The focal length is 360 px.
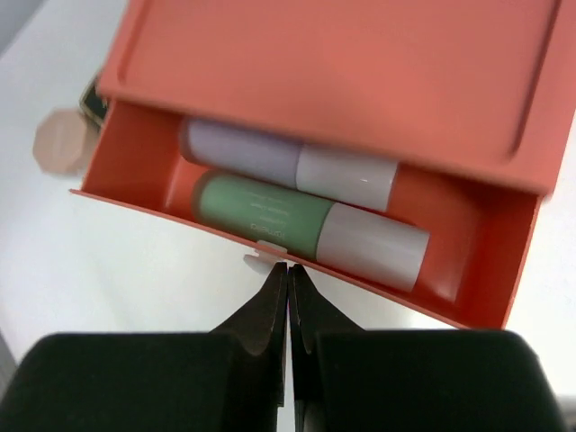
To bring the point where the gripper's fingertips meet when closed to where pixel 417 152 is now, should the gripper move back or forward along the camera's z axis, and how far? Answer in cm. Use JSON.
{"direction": "back", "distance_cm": 2.9}

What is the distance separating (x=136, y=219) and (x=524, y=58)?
1.007 feet

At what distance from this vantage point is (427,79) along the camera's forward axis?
0.123 metres

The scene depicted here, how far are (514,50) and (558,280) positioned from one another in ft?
0.555

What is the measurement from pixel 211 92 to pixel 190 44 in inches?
1.03

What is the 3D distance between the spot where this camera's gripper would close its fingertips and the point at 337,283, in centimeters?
12.0

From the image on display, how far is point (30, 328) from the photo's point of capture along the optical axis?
336 mm

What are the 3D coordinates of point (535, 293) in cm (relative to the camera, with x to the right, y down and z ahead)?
(15.4, 4.7, 22.5)

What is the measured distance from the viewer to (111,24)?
1.231 feet

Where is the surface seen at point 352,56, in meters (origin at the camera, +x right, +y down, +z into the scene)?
(0.021, -0.061, 0.131)

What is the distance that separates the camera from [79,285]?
0.328 meters

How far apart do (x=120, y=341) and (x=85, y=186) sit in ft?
0.495

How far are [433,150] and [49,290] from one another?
36.9 cm

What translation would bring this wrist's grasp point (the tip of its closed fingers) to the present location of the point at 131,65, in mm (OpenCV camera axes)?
(-68, -89, 4)

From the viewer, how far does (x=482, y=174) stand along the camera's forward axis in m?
0.115

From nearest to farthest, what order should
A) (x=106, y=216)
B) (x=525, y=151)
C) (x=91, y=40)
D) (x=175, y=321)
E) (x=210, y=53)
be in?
1. (x=525, y=151)
2. (x=210, y=53)
3. (x=175, y=321)
4. (x=106, y=216)
5. (x=91, y=40)

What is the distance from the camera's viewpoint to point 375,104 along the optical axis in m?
0.125

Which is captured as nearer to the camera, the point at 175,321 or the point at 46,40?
the point at 175,321

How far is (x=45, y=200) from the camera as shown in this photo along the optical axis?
360 millimetres

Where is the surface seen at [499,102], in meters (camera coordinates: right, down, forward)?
(0.068, -0.039, 0.117)

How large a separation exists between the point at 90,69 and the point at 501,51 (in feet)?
1.304

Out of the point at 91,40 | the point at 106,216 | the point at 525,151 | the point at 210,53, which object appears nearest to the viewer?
the point at 525,151

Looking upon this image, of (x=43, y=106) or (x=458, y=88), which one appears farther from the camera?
(x=43, y=106)

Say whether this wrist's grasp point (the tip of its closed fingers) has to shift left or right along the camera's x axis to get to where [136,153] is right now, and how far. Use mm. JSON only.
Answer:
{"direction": "left", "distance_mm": 78}

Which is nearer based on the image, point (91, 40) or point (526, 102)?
point (526, 102)

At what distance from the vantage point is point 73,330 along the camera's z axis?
0.321 meters

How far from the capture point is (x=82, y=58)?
0.379 metres
